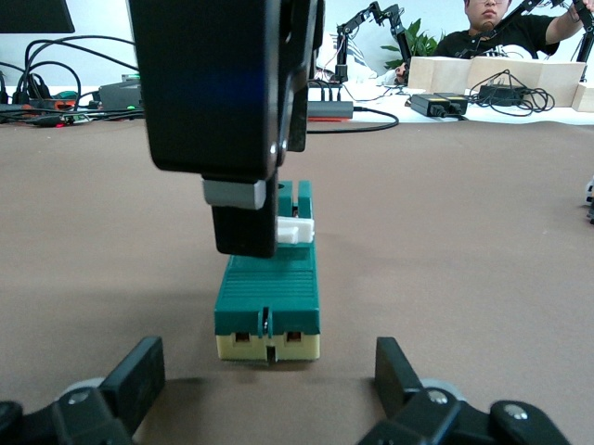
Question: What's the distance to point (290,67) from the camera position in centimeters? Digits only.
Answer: 11.3

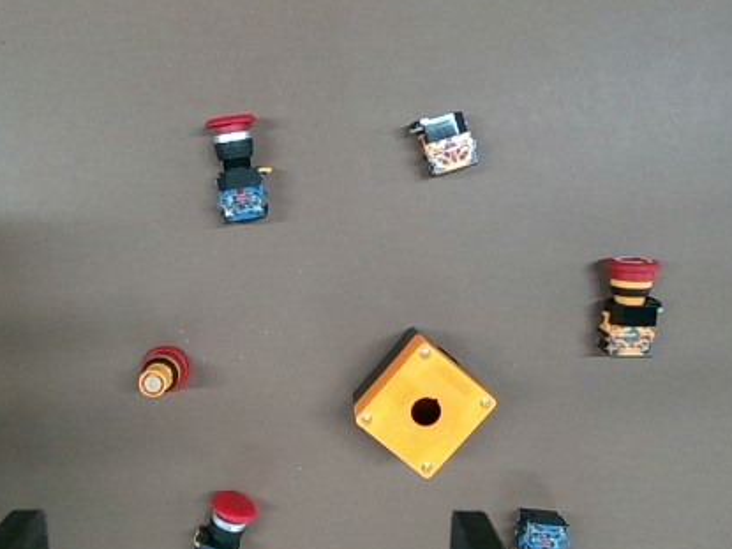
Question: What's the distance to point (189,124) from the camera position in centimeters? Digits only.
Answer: 52.0

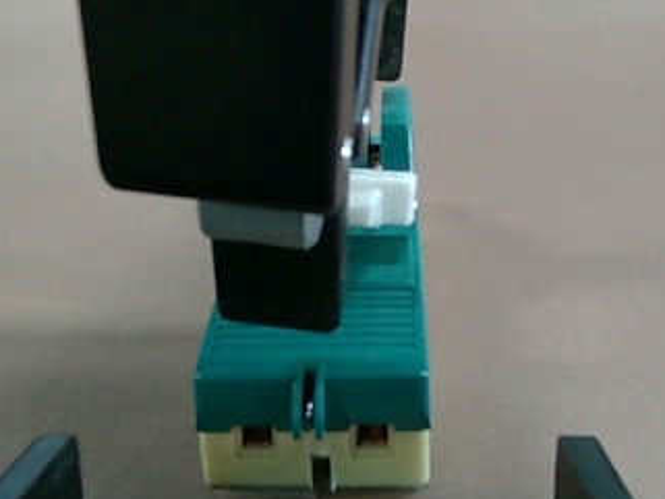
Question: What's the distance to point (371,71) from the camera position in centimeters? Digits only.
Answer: 13.4

